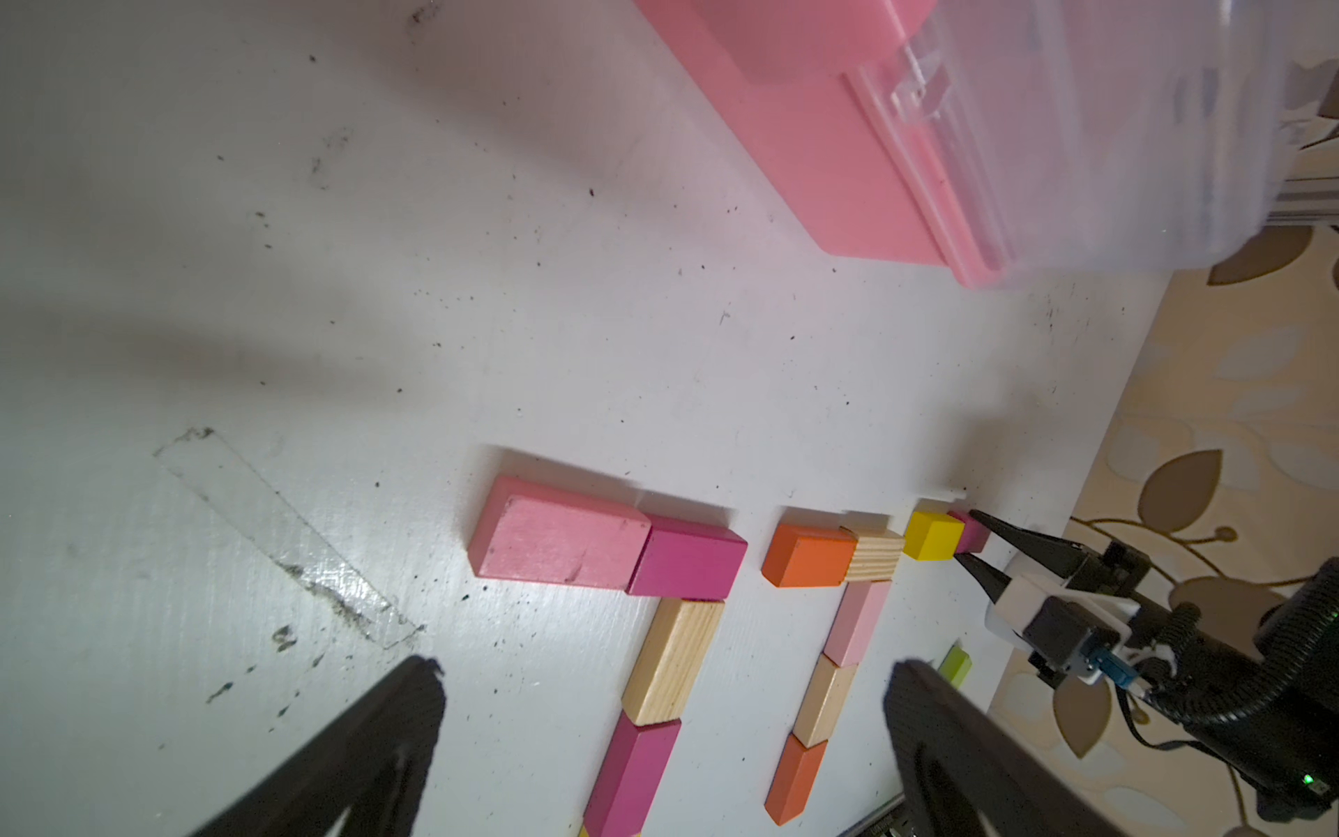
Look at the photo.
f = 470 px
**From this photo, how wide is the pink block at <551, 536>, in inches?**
1.2 inches.

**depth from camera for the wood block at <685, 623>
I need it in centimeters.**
21.3 centimeters.

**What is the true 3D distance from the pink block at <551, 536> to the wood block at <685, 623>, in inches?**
3.4 inches.

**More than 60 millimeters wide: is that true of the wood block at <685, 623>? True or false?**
False.

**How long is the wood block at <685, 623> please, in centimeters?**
5.9 centimeters.

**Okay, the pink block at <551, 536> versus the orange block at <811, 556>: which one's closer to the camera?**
The pink block.

